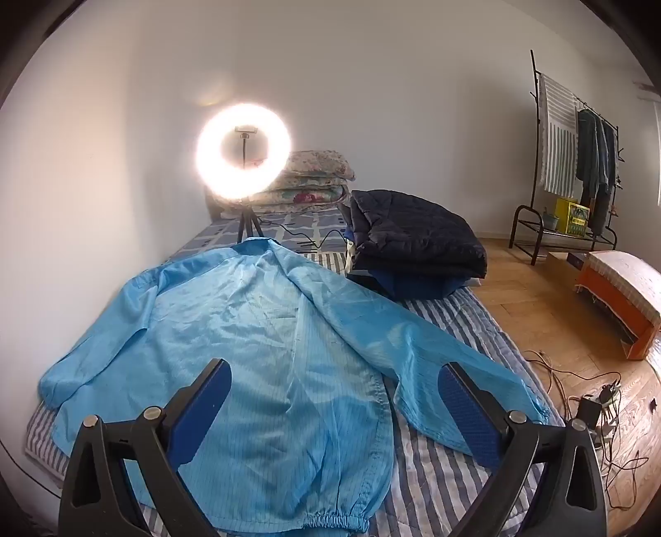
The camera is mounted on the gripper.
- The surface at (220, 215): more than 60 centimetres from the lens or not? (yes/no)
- Yes.
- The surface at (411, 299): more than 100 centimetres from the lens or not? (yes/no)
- No.
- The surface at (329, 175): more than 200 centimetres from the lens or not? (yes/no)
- No.
